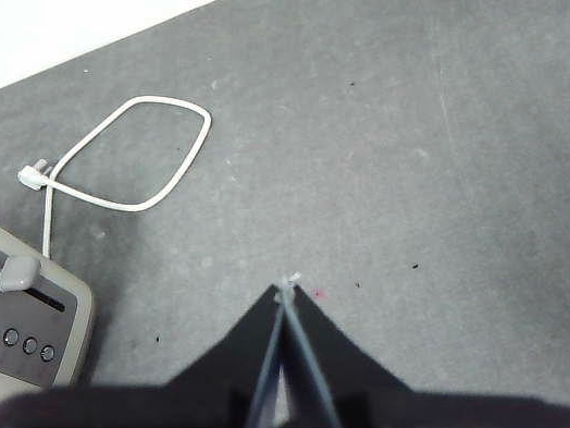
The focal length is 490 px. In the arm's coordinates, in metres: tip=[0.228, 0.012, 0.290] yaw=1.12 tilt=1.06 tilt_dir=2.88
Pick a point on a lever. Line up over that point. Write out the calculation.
Lever: pixel (19, 272)
Spot straight below the gripper: below the image
Gap right in the image ≈ -0.257 m
Gap up in the image ≈ 0.121 m
Image right, in the arm's axes = (cos(yaw), sin(yaw)) = (cos(1.12), sin(1.12)) = (0.436, 0.900)
Image up, in the arm's axes = (-sin(yaw), cos(yaw)) = (-0.900, 0.436)
Move = gap right × image right + gap up × image up = -0.257 × (0.436, 0.900) + 0.121 × (-0.900, 0.436) = (-0.221, -0.179) m
New position = tip + move = (0.228, 0.012) + (-0.221, -0.179) = (0.007, -0.167) m
Length of the move = √((-0.221)² + (-0.179)²) = 0.284 m
Already lined up (within 0.02 m)? 0.284 ≥ 0.02, so no
